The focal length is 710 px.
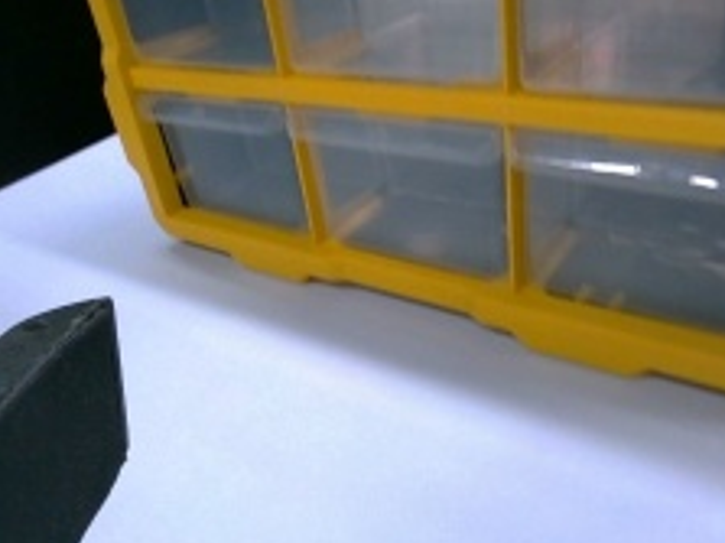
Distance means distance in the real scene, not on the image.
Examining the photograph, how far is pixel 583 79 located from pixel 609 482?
0.150m

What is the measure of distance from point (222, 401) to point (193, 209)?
0.170 meters

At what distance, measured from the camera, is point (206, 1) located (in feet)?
1.180

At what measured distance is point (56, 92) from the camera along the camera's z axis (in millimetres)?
1450

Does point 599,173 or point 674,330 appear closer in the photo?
point 599,173

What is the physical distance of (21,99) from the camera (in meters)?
1.396

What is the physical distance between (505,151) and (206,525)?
7.44 inches

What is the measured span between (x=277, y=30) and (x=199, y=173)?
13.1 cm

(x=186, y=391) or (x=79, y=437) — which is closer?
(x=79, y=437)

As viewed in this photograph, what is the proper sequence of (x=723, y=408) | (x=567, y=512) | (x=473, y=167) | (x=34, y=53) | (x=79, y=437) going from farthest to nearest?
(x=34, y=53)
(x=473, y=167)
(x=723, y=408)
(x=567, y=512)
(x=79, y=437)

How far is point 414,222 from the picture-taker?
1.158 feet

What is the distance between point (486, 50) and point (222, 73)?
5.98 inches

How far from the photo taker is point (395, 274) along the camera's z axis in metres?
0.365

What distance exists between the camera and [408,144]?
1.036 feet

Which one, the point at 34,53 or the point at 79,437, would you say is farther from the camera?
the point at 34,53

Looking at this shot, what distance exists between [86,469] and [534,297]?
10.30 inches

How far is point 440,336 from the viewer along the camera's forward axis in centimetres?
34.9

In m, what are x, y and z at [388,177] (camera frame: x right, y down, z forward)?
(0.013, -0.046, 0.350)

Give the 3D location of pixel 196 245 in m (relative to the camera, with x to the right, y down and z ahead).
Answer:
(-0.110, -0.017, 0.472)

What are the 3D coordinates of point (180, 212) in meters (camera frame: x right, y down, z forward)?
(-0.118, -0.038, 0.463)

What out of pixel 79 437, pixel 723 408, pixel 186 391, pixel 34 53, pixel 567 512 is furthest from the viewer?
pixel 34 53

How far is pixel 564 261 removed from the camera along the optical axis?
0.310 m

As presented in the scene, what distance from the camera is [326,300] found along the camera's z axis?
39.2 cm
